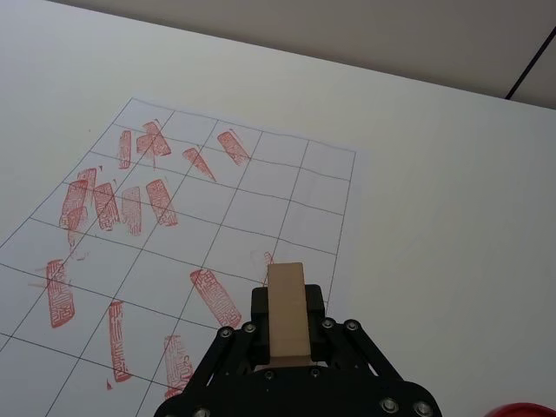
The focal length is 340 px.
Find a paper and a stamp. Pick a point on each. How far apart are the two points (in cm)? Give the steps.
Paper: at (145, 252), depth ≈ 21.4 cm
Stamp: at (209, 288), depth ≈ 20.3 cm
Offset in the image plane ≈ 4.7 cm
Depth offset = 21.4 − 20.3 = 1.1 cm
Distance = √(offset in the image plane² + depth offset²) = √(4.7² + 1.1²) = 4.8 cm
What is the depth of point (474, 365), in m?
0.19
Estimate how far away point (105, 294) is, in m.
0.20
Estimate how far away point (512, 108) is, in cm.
33.1
